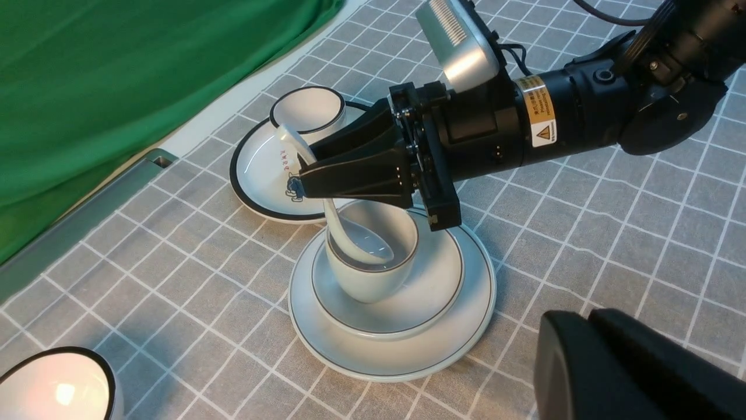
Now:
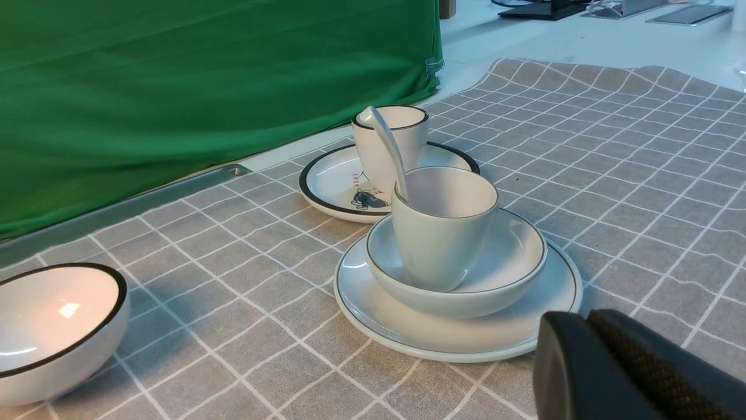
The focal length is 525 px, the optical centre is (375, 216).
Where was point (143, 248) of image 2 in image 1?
[100, 283]
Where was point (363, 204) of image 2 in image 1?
[298, 194]
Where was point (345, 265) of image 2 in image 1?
[295, 287]
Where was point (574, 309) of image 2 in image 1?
[491, 309]
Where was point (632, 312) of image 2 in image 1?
[539, 291]
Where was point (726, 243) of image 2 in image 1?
[616, 197]
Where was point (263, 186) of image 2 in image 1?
[194, 181]
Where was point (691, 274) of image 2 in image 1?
[585, 238]
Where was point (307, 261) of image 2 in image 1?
[259, 275]
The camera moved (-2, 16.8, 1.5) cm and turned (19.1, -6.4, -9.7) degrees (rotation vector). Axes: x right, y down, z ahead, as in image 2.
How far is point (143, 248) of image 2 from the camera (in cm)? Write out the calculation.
In image 1: (100, 283)
Lens distortion: small
Without the rotation = (100, 283) rotated by (-19.1, 6.4, 9.7) degrees = (129, 420)
Disparity in y = 420 - 248 = 172 px
Pixels from centre = 420 - 216 = 204 px
Depth = (focal length * move down - pixels from centre * move ahead) / disparity = (525 * 16.8 - 204 * 1.5) / 172 = (8820 - 306) / 172 = 8514 / 172 = 49.5 cm
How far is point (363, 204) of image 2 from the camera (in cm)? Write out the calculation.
In image 1: (298, 194)
Lens distortion: small
Without the rotation = (298, 194) rotated by (-19.1, 6.4, 9.7) degrees = (345, 364)
Disparity in y = 364 - 204 = 160 px
Pixels from centre = 364 - 216 = 148 px
Depth = (focal length * move down - pixels from centre * move ahead) / disparity = (525 * 16.8 - 148 * 1.5) / 160 = (8820 - 222) / 160 = 8598 / 160 = 53.7 cm
